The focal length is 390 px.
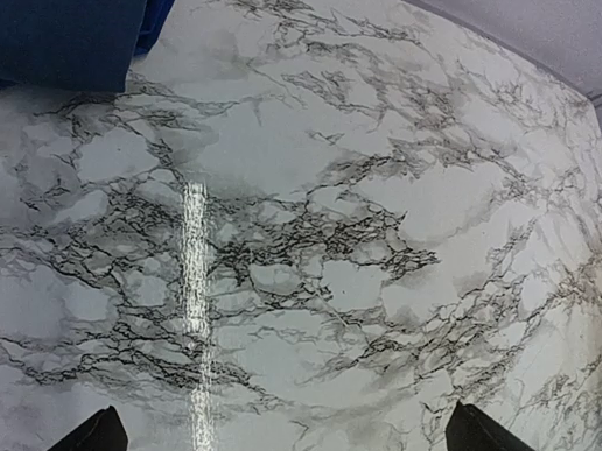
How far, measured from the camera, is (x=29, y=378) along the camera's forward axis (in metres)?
0.200

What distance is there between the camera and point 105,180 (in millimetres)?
248

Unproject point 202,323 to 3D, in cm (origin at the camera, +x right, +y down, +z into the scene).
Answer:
(-6.7, 6.7, 25.7)

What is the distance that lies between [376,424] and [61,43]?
365 millimetres

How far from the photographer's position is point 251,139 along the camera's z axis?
0.985ft

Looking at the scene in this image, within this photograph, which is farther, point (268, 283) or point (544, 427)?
point (544, 427)

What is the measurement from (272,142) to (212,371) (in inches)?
7.03

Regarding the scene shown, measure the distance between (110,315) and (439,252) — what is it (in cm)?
28.8

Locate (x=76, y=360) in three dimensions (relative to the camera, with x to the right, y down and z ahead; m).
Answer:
(-0.145, 0.088, 0.216)

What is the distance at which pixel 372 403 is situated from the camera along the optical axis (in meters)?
0.298

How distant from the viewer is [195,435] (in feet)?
0.780

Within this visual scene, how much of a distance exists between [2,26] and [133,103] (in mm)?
115

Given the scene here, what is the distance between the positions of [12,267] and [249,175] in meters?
0.184

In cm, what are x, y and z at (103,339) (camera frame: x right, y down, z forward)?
(-12.9, 7.5, 22.7)

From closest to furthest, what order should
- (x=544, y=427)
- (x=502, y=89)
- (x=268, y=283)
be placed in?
(x=268, y=283) → (x=544, y=427) → (x=502, y=89)

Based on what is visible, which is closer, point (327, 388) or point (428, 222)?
point (327, 388)

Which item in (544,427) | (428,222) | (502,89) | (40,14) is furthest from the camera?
(502,89)

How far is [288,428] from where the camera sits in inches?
10.45

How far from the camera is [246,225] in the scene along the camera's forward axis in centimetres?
28.5

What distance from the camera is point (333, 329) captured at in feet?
0.974

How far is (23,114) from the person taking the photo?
0.749ft

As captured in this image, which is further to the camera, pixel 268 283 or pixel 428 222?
pixel 428 222

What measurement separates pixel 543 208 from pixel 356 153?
0.994ft
